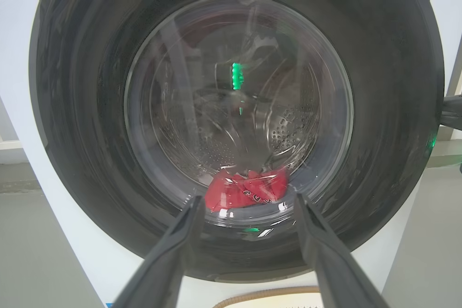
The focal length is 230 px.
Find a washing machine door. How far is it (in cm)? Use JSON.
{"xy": [391, 138], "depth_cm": 29.3}
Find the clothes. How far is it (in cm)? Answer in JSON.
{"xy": [245, 190], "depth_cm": 41.7}
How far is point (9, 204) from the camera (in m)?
1.060
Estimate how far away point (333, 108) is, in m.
0.331
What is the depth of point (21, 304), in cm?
59.5
